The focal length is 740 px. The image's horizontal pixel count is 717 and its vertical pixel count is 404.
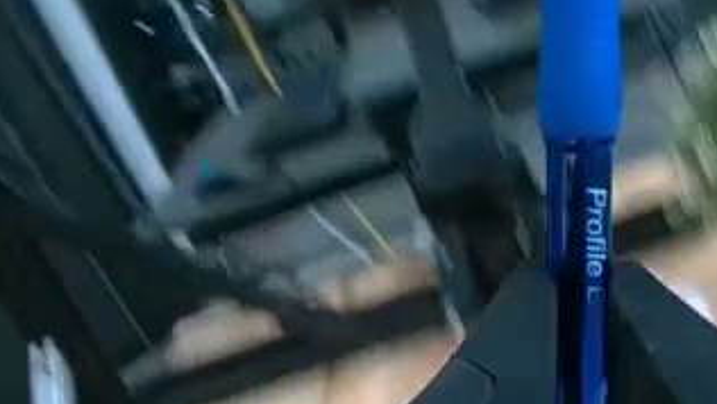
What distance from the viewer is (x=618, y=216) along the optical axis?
25.82 inches

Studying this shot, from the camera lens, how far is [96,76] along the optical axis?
3.487m

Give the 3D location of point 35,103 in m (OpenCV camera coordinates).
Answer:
(-1.223, -0.390, 3.138)

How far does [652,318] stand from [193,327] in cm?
77.1

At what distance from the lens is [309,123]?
1102mm

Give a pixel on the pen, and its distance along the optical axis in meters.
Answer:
[579,80], 0.091 meters

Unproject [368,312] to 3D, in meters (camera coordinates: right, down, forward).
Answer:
(0.012, 0.097, 0.669)

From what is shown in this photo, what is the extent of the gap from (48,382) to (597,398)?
63.9 cm

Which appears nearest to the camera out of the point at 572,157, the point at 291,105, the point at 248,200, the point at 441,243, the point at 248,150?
the point at 572,157

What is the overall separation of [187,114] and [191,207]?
2.726m

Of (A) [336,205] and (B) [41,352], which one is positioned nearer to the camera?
(B) [41,352]

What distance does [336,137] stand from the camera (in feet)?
3.548

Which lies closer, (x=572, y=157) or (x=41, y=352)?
(x=572, y=157)

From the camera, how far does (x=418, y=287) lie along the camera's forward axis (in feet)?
2.281

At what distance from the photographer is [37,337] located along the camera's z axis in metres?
0.656

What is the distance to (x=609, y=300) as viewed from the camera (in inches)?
3.39

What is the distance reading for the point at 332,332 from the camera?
64.9 centimetres

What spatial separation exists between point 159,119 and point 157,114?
0.080 ft
